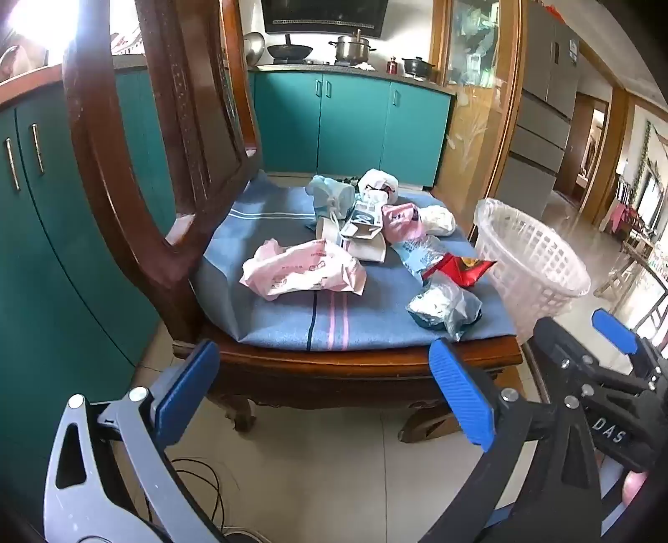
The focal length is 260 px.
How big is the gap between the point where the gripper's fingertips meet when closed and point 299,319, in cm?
14.6

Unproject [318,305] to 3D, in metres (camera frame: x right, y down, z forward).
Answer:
(-0.006, 0.042, 0.293)

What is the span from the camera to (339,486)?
0.424 m

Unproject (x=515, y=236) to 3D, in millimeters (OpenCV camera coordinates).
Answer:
(453, -78, 480)

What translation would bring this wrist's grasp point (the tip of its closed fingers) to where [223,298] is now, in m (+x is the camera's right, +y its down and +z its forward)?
(-0.103, -0.005, 0.118)

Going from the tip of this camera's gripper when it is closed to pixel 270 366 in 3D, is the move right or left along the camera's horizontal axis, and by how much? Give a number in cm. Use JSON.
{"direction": "left", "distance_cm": 5.3}

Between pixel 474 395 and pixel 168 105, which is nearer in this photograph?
pixel 474 395

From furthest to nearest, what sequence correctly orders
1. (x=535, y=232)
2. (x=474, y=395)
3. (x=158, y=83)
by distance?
(x=535, y=232)
(x=158, y=83)
(x=474, y=395)

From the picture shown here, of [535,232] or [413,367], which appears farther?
[535,232]

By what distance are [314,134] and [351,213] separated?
4.488 ft

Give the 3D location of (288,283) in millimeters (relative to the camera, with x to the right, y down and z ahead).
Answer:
(-38, 15, 275)

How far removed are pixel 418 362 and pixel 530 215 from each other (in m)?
2.142

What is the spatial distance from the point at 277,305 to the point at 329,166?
1.535m

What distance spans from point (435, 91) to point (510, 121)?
65.5 centimetres

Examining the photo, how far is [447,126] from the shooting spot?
4.599 ft

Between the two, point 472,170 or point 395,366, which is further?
point 472,170

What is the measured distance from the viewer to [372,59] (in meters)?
1.463

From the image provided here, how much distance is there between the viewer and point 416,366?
24.0 centimetres

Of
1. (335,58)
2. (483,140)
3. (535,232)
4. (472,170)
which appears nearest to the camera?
(535,232)

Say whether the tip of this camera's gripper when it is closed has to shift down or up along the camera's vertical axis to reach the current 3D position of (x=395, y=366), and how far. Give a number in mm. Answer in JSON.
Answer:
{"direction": "down", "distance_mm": 64}

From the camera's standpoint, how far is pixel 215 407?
54.1 cm

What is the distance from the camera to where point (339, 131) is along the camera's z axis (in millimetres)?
1472

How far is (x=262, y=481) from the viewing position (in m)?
0.417

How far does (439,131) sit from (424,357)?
1.692 metres

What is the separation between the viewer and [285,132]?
1.477 m

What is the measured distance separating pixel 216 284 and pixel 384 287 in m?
0.201

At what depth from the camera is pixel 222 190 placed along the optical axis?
0.316m
